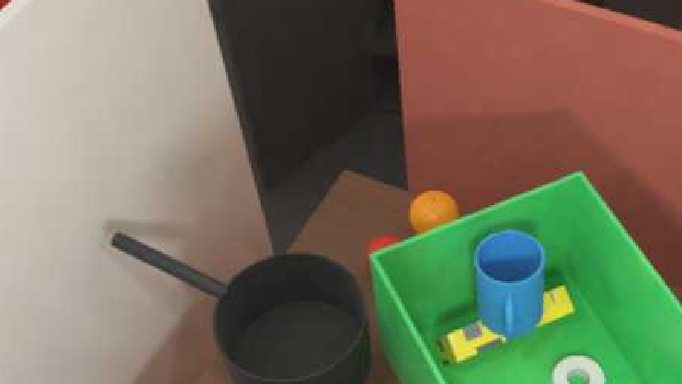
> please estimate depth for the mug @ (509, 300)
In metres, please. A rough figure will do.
1.2 m
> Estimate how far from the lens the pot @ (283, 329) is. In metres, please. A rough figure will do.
1.4 m
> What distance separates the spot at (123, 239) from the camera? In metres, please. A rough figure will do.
1.4 m
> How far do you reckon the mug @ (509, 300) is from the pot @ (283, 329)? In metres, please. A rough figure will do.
0.4 m
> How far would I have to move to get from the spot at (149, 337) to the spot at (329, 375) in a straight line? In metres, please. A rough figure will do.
0.5 m
